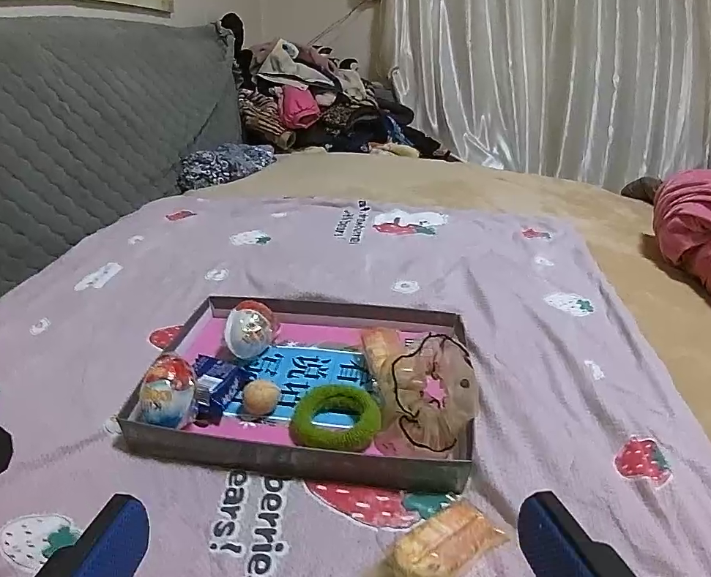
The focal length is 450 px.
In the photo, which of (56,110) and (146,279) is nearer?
(146,279)

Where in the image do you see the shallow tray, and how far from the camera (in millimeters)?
(282, 460), 331 millimeters

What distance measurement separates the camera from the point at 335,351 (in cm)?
48.8

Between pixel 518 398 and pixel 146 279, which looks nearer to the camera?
pixel 518 398

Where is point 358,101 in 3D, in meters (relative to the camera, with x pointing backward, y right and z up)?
(-1.989, 0.020, 0.888)

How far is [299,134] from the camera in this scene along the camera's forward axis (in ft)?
6.029

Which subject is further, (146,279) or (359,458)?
(146,279)

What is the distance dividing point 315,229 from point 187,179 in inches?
27.14

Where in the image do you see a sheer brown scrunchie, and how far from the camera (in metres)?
(432, 394), 0.369 metres

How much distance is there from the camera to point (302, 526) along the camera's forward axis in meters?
0.287

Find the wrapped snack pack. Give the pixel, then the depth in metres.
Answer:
[439,551], 0.238 metres

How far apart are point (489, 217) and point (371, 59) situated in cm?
200.9

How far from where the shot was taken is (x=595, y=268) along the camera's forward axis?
0.717 meters

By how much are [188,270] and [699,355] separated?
78.3 cm

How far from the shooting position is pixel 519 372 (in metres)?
0.455

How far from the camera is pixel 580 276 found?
68.5 cm

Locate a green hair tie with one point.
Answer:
(337,416)

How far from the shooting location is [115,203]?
3.350ft

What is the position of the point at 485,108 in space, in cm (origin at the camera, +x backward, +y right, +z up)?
(-237.6, 73.9, 105.9)

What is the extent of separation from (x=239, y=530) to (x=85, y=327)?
15.29 inches

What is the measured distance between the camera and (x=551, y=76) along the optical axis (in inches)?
90.43
